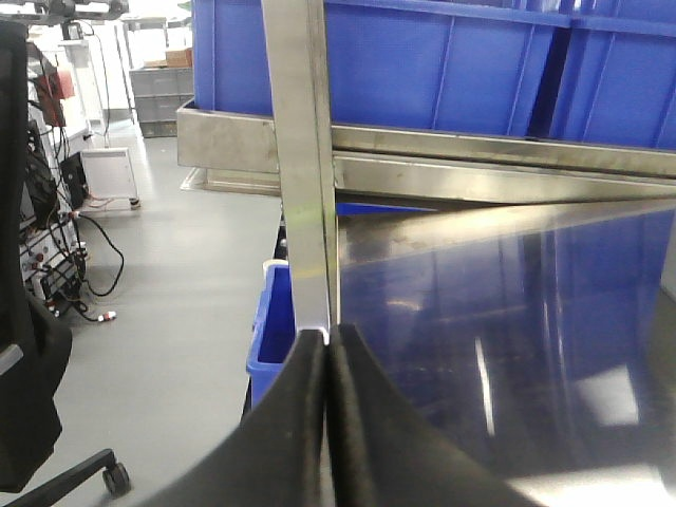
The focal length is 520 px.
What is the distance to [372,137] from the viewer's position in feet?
2.109

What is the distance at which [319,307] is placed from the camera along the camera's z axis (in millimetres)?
697

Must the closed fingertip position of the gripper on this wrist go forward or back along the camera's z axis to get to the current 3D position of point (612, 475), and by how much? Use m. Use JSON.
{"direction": "forward", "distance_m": 0.151}

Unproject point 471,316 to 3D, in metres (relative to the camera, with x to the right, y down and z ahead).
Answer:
(0.113, 0.068, 0.419)

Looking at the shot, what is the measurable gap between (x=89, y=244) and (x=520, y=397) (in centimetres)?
259.1

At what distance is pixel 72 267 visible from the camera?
6.535 ft

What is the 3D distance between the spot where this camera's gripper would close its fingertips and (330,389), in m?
0.020

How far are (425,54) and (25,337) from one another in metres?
0.686

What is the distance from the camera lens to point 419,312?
1.412 ft

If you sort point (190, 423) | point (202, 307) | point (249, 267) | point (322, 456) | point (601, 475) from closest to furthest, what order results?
point (322, 456)
point (601, 475)
point (190, 423)
point (202, 307)
point (249, 267)

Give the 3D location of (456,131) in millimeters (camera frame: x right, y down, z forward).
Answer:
(169, -133, 701)

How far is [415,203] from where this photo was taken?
644 millimetres

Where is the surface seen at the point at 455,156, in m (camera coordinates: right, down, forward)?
(0.156, -0.093, 0.653)

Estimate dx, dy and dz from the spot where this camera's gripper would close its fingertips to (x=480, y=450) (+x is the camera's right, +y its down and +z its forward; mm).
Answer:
(84, 93, 177)

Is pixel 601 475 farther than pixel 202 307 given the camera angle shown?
No

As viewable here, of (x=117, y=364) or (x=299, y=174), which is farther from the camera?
(x=117, y=364)

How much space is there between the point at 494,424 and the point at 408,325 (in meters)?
0.112

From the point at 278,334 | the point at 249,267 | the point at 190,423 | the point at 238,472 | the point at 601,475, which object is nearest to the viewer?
the point at 238,472

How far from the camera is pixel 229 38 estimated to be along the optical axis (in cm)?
68.1

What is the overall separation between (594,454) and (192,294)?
1.933 metres

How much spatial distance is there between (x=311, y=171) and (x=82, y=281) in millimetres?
1772

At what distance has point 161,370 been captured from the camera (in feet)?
5.461

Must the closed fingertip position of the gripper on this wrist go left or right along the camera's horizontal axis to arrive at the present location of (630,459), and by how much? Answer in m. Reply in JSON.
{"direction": "right", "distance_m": 0.158}

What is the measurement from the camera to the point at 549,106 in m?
0.729

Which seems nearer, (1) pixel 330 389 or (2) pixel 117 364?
(1) pixel 330 389

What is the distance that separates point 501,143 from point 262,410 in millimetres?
612

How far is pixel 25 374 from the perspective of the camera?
761 millimetres
